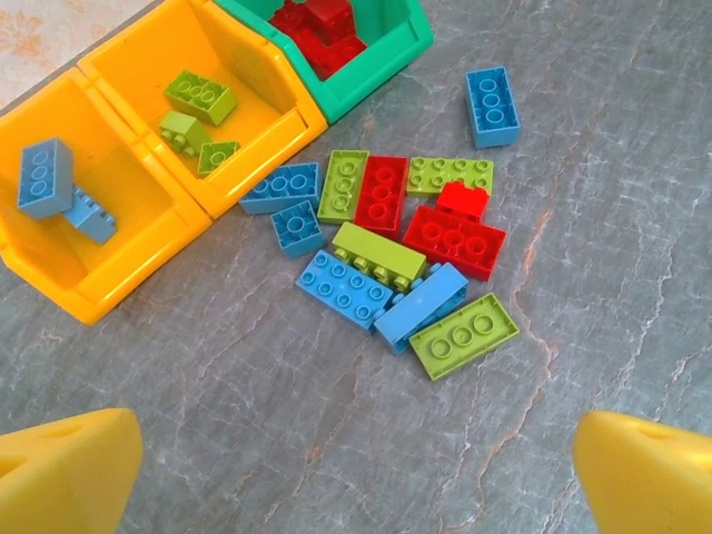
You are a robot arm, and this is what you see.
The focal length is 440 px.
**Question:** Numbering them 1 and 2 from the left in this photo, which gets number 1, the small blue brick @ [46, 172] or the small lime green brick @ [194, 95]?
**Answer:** the small blue brick

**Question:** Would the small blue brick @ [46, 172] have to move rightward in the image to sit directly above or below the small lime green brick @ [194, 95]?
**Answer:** yes

